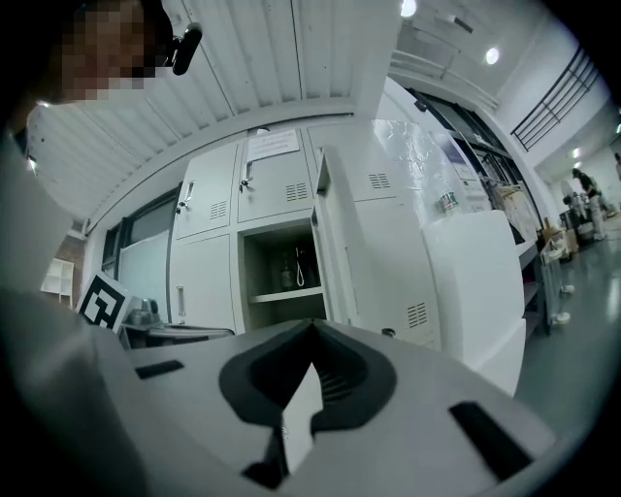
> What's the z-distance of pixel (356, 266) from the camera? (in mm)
163 millimetres
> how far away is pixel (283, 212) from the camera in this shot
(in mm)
451 millimetres
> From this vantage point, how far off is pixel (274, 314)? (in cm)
73.6 centimetres
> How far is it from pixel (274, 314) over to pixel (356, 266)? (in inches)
28.2 inches
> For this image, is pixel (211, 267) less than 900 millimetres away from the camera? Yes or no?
yes
